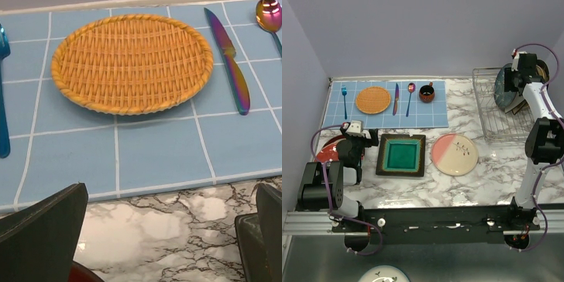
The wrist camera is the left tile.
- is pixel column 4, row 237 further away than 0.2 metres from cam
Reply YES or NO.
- NO.
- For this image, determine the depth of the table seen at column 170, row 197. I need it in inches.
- I'd say 10.1 inches.
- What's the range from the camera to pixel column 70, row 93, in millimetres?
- Maybe 310 millimetres.
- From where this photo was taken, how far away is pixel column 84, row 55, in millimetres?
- About 366 millimetres.
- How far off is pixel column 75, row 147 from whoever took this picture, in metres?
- It's about 0.298 metres away.
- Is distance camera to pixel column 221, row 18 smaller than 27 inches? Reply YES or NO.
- YES.
